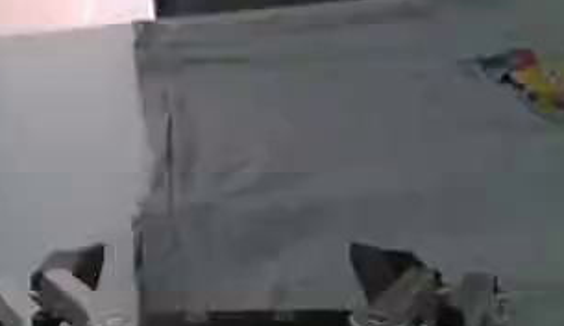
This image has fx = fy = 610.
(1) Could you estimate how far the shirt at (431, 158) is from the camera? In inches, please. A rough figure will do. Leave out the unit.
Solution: 15
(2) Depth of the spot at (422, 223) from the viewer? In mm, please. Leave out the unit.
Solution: 328
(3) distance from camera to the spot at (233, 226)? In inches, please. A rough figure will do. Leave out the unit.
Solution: 13
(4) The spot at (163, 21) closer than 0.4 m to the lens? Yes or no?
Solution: No
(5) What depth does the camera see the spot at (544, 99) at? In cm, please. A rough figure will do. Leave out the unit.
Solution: 46
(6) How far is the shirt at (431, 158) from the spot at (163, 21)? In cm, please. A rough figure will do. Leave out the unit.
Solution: 36
